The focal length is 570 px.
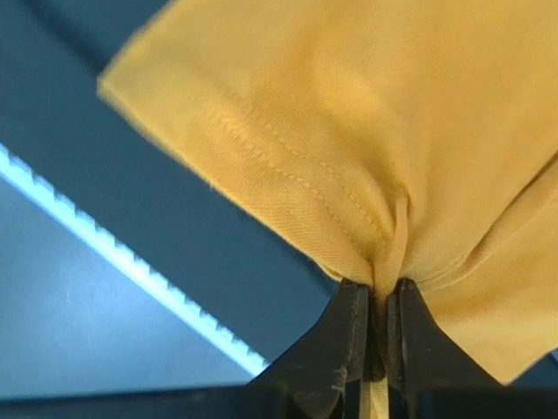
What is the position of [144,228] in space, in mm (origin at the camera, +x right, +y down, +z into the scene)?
(-59, 9, 270)

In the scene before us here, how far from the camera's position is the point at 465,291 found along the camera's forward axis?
21.2 cm

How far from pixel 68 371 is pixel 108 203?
11.4 centimetres

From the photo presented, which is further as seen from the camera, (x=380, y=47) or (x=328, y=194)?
(x=380, y=47)

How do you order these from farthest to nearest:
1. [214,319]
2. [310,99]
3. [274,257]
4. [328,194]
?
[214,319], [274,257], [310,99], [328,194]

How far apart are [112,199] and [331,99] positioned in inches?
4.92

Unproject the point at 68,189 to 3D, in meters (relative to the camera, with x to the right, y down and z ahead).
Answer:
(-0.089, -0.008, 0.265)

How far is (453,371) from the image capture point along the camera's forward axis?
0.263 feet

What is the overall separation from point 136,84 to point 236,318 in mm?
127

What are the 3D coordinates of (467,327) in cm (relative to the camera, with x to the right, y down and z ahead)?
(7.3, 4.6, 21.1)

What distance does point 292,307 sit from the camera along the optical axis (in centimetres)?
28.2

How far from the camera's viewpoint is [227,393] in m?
0.035

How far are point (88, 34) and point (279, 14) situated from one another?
8.3 centimetres

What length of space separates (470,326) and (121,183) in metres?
0.158

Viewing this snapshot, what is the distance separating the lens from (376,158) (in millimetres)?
171

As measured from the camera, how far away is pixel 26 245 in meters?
0.284

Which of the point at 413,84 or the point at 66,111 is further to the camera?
the point at 66,111

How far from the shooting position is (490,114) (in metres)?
0.197

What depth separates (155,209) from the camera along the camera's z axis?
0.263 meters

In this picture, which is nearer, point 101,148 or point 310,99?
point 310,99

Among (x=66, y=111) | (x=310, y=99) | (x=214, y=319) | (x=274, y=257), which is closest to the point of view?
(x=310, y=99)

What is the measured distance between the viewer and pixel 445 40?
0.620ft

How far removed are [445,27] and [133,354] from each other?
22.7cm
